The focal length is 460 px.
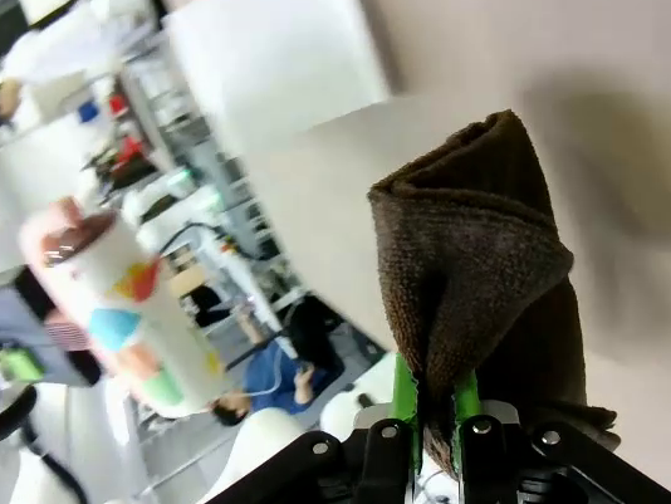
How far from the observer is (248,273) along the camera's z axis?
216.7cm

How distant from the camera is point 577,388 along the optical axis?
0.478 feet

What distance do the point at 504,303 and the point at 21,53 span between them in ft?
7.176

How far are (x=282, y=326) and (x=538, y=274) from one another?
210.5 cm

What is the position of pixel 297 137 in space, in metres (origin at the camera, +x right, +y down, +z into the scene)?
(-0.038, -0.113, 0.444)

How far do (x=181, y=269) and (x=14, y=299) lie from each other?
8.936 feet

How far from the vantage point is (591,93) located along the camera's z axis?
0.509 ft

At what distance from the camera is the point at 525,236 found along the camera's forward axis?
0.378ft

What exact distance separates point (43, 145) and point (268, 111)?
5.605 meters

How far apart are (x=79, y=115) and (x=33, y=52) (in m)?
3.755

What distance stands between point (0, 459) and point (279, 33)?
269.6 cm

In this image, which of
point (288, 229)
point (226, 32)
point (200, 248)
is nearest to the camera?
point (226, 32)

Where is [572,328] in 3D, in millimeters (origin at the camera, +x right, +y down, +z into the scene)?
(82, 27, 143)

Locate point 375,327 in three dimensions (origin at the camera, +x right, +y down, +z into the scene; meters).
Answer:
(0.050, 0.096, 0.575)

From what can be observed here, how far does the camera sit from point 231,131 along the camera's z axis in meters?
0.281

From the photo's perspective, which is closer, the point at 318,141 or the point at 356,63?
the point at 356,63

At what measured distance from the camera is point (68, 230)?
16.1 centimetres

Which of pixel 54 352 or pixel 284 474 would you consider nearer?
pixel 284 474

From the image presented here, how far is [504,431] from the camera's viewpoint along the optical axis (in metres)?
0.098

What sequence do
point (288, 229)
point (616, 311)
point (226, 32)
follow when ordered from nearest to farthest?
point (616, 311), point (226, 32), point (288, 229)

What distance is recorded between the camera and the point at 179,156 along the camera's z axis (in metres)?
2.175

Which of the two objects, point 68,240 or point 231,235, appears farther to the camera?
point 231,235

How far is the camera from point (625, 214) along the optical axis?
16.9cm
